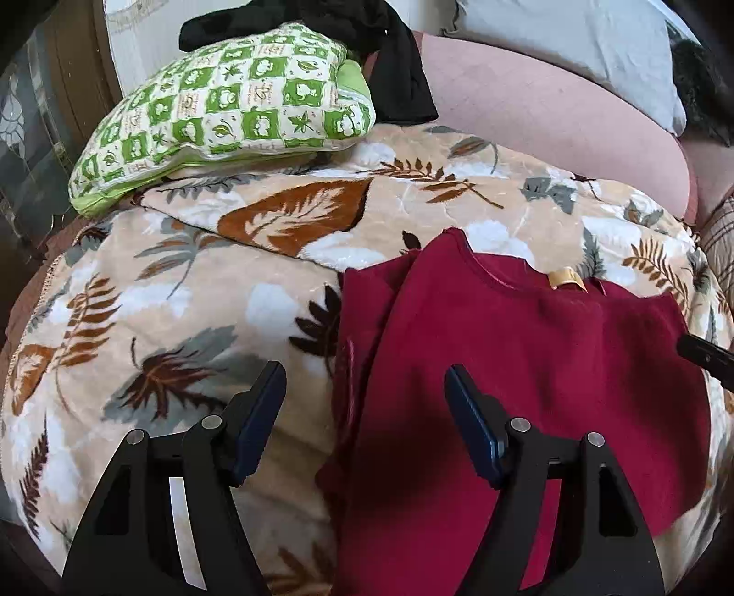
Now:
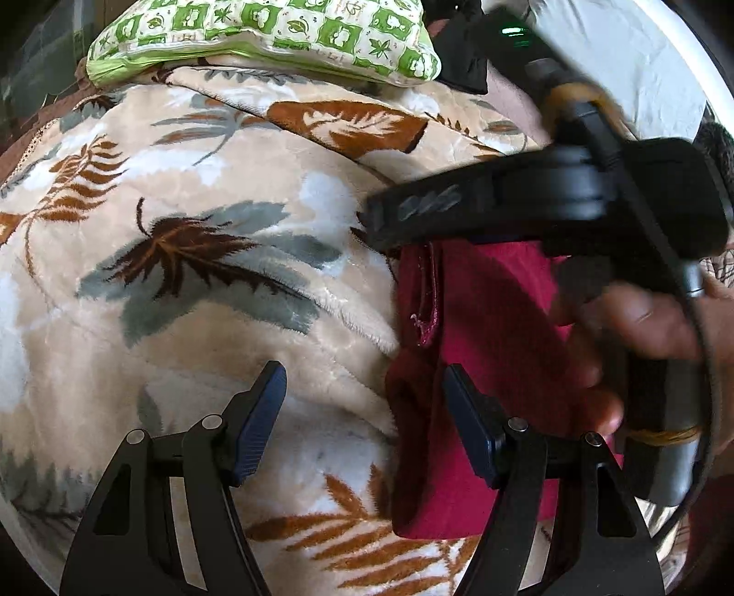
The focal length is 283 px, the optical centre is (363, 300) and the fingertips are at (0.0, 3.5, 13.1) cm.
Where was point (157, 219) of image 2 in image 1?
[144, 358]
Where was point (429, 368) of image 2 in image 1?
[343, 469]
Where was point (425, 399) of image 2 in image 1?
[343, 492]
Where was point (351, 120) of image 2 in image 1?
[294, 209]
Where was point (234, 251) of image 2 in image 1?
[196, 381]
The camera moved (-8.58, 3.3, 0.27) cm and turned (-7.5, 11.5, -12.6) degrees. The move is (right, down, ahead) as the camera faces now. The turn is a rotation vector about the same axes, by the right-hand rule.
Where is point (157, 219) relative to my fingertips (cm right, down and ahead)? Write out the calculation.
Same point in image 1: (144, 358)
Lens distortion: too large to triangulate
Estimated depth: about 13.8 cm
Right of the camera: about -13.0 cm
Down from the camera: about -5.1 cm
Offset = (right, down, depth) - fingertips = (-13.0, -5.1, 13.8) - (0.0, 3.5, 13.1) = (-13.0, -8.6, 0.7) cm
Between the fingers? no
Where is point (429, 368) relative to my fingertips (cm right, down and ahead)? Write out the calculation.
Same point in image 1: (343, 469)
Lens distortion: large, but it mostly cancels out here
Corrected for the turn = (343, 469) rotated by (7.5, -11.5, 12.6) degrees = (256, 415)
Parallax in x = 256 - 429 = -173 px
Pixels from centre = 256 - 363 = -107 px
Depth = (focal length * move right - pixels from centre * move ahead) / parallax = (283 * (-8.58) - (-107) * 0.27) / (-173) = (-2428.14 - (-28.89)) / (-173) = -2399.25 / (-173) = 13.9 cm
Right of the camera: about 3.4 cm
Down from the camera: about 3.5 cm
Offset = (right, down, depth) - fingertips = (3.4, 3.5, 13.9) - (0.0, 3.5, 13.1) = (3.4, 0.0, 0.8) cm
Between the fingers? maybe
